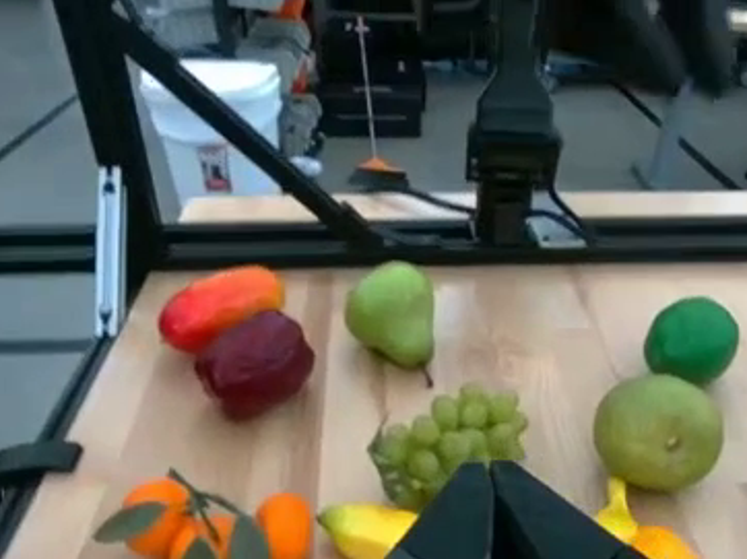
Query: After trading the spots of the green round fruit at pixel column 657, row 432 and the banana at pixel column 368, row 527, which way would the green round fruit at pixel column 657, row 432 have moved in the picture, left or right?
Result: left
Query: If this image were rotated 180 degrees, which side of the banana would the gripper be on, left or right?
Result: left
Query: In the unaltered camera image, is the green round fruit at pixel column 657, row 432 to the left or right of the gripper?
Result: right
